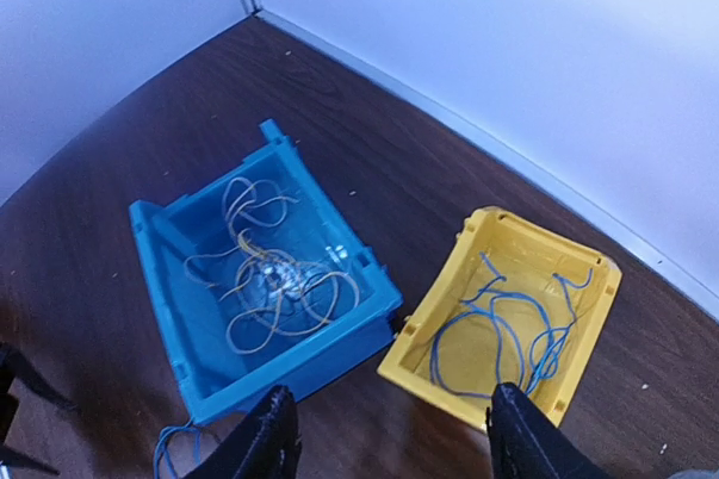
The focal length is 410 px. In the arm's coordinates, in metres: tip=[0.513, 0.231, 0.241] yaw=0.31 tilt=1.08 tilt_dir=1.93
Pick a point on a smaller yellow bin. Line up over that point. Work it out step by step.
Smaller yellow bin: at (528, 253)
Where the gripper would land: (427, 440)
Gap right in the picture ≈ 0.097 m
Gap up in the picture ≈ 0.148 m
Picture right, in the arm's axes = (cos(yaw), sin(yaw)) = (cos(0.31), sin(0.31)) = (0.952, 0.305)
Picture up, in the arm's axes = (-sin(yaw), cos(yaw)) = (-0.305, 0.952)
Move = gap right * picture right + gap up * picture up = 0.097 * (0.952, 0.305) + 0.148 * (-0.305, 0.952) = (0.047, 0.170) m
Target = tip + move = (0.513, 0.231) + (0.047, 0.170) = (0.560, 0.401) m
Length of the move = sqrt(0.047^2 + 0.170^2) = 0.176 m
Lined up before moving (within 0.02 m)? 0.176 >= 0.02, so no
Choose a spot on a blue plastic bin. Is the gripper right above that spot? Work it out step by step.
Blue plastic bin: at (184, 229)
Where the gripper would land: (427, 440)
Gap right in the picture ≈ -0.237 m
Gap up in the picture ≈ 0.192 m
Picture right, in the arm's axes = (cos(yaw), sin(yaw)) = (cos(0.31), sin(0.31)) = (0.952, 0.305)
Picture up, in the arm's axes = (-sin(yaw), cos(yaw)) = (-0.305, 0.952)
Move = gap right * picture right + gap up * picture up = -0.237 * (0.952, 0.305) + 0.192 * (-0.305, 0.952) = (-0.284, 0.110) m
Target = tip + move = (0.513, 0.231) + (-0.284, 0.110) = (0.229, 0.341) m
Length of the move = sqrt((-0.284)^2 + 0.110^2) = 0.305 m
Lined up (within 0.02 m)? 0.305 >= 0.02, so no
